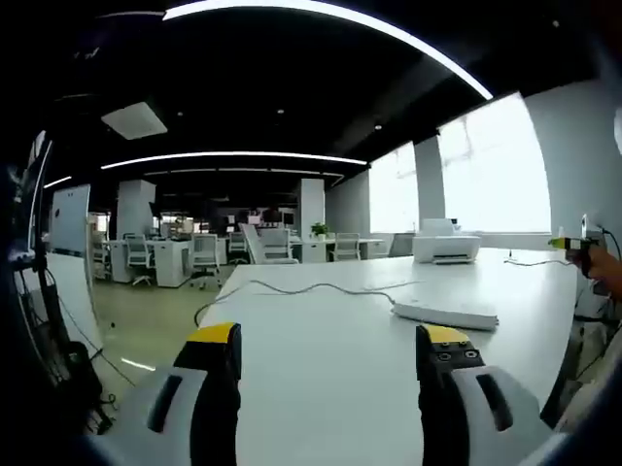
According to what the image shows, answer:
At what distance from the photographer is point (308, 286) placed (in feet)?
2.170

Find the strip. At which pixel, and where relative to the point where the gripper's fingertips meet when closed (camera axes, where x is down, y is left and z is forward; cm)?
(445,313), offset (10.5, -23.6, 19.7)

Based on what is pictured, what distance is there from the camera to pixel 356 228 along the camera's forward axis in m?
5.643

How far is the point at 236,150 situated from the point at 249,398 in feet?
14.086

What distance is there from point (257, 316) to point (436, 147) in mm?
3578

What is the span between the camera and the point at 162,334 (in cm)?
125.0

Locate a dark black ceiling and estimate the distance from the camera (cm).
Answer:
(243, 87), 196.1 cm

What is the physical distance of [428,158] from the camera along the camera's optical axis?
3082mm

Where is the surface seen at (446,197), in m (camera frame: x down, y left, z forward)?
(-0.558, -1.945, 2.813)

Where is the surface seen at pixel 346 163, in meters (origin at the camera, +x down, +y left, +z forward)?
(-1.929, -0.612, 5.472)

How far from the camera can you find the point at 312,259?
3.295 meters

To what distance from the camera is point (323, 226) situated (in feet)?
13.040

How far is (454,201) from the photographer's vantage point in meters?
2.694

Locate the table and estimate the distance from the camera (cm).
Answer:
[321,387], 19.3 cm

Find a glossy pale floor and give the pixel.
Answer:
(146, 325)

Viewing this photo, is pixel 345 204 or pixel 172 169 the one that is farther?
pixel 345 204

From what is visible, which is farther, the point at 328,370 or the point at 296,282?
the point at 296,282

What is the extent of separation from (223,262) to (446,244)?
5197mm

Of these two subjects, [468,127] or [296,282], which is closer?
[296,282]

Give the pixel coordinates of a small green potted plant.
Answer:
[320,230]

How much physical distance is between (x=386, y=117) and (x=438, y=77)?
123.5 cm

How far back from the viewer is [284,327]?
358 millimetres
